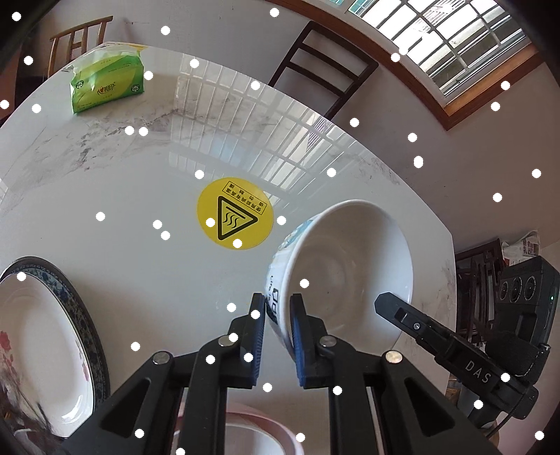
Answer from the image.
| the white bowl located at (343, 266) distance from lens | 16.5 centimetres |
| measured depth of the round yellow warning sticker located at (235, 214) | 25.2 centimetres |
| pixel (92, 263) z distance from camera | 16.3 centimetres |
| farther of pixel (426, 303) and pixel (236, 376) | pixel (426, 303) |
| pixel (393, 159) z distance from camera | 100.8 centimetres |
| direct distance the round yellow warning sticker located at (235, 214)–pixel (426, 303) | 43.7 centimetres |
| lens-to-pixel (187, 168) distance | 24.2 centimetres |
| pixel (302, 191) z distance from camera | 30.9 centimetres |
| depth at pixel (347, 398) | 4.7 centimetres |
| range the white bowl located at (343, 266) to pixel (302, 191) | 17.2 centimetres |
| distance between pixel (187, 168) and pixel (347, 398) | 27.2 centimetres |
